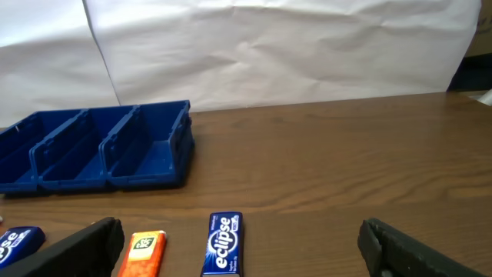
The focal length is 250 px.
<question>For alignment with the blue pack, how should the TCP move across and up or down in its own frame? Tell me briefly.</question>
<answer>Translate 2.4 cm left and 14.4 cm down.</answer>
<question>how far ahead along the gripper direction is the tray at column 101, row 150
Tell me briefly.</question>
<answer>About 21.6 cm, forward only.</answer>
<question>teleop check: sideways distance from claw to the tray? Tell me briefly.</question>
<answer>Approximately 19.9 cm left.</answer>
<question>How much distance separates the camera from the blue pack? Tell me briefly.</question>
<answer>Approximately 26.2 cm.</answer>
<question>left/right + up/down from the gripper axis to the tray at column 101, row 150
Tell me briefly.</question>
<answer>Move 19.9 cm left and 9.9 cm down.</answer>
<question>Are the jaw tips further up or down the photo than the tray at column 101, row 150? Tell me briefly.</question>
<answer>In the photo, the jaw tips appear further down.</answer>
